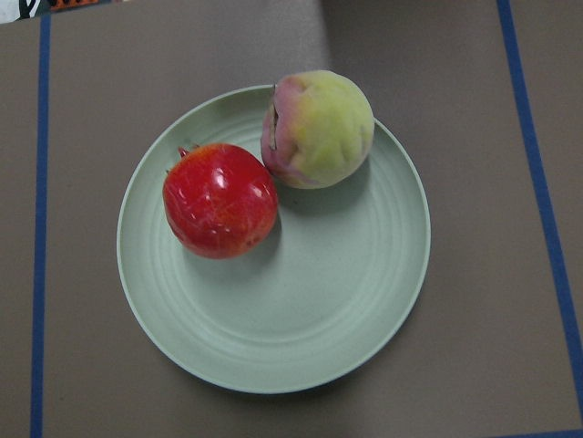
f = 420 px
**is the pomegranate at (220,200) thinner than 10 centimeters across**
Yes.

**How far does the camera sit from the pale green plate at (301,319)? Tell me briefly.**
Depth: 31.4 centimeters.

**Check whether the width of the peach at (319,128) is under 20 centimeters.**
Yes.

